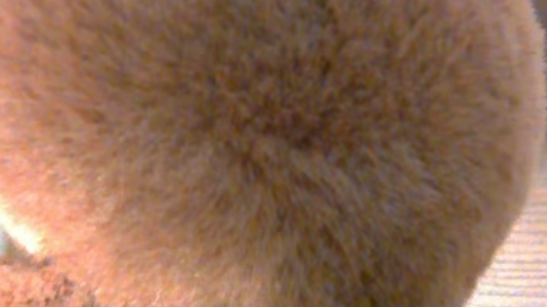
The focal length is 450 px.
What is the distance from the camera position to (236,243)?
5.5 centimetres

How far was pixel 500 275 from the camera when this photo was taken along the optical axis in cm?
26.0

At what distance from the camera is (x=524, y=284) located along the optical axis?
25.7 centimetres

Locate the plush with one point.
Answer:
(222, 100)

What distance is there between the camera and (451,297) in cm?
6.3

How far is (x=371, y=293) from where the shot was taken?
0.060 meters

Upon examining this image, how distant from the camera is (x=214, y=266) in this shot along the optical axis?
0.056 meters

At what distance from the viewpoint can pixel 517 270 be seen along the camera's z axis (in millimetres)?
258
